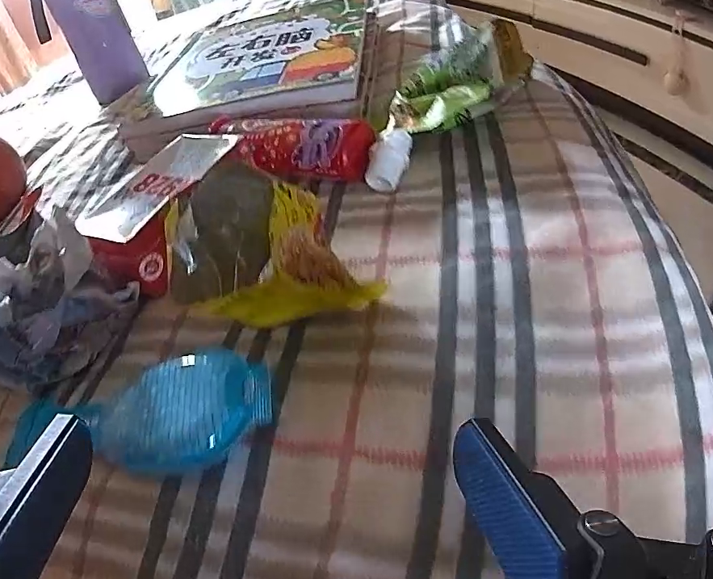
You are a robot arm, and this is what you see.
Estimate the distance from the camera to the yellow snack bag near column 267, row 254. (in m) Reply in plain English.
From the viewpoint of this photo, the yellow snack bag near column 267, row 254 is 0.146 m away.

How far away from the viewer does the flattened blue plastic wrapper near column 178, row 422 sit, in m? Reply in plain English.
The picture puts the flattened blue plastic wrapper near column 178, row 422 at a depth of 0.139 m.

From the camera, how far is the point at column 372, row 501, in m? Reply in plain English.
Along the camera's viewing axis, the point at column 372, row 501 is 0.130 m out.

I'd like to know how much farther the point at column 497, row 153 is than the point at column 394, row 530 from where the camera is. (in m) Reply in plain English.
The depth of the point at column 497, row 153 minus the depth of the point at column 394, row 530 comes out to 0.099 m.

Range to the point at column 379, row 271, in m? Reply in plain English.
From where the picture was taken, the point at column 379, row 271 is about 0.187 m away.

